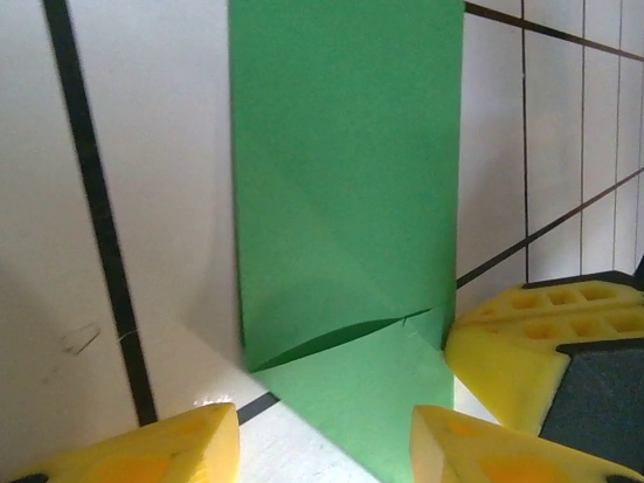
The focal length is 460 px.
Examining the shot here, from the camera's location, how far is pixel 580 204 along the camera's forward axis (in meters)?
0.299

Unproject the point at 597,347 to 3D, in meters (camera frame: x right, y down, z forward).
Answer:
(0.079, 0.030, 0.131)

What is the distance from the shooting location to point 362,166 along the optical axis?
130mm

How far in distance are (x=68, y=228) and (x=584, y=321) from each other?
0.147 m

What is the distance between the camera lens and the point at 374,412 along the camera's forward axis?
0.140m

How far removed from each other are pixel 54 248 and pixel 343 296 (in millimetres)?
74

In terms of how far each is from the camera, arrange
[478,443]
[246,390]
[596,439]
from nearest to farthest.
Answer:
[478,443], [246,390], [596,439]

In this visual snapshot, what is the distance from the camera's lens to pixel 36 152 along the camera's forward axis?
0.232 ft

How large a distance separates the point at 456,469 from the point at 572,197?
10.38 inches

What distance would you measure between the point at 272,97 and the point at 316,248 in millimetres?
38

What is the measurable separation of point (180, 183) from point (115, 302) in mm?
25

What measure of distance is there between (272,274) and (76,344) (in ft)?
0.145

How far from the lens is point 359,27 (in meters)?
0.126

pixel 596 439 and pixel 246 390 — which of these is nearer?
pixel 246 390

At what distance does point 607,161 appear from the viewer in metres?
0.345

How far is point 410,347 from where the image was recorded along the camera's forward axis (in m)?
0.153

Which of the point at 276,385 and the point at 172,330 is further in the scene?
the point at 276,385

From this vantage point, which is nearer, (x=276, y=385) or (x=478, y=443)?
(x=478, y=443)

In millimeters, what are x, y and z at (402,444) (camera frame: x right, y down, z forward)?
(27, 69, 153)

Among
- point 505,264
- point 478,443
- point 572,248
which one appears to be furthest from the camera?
point 572,248

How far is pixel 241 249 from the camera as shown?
100 mm

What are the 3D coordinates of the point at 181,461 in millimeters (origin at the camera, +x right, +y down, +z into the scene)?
(-21, 32, 66)

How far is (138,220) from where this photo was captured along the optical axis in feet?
0.273
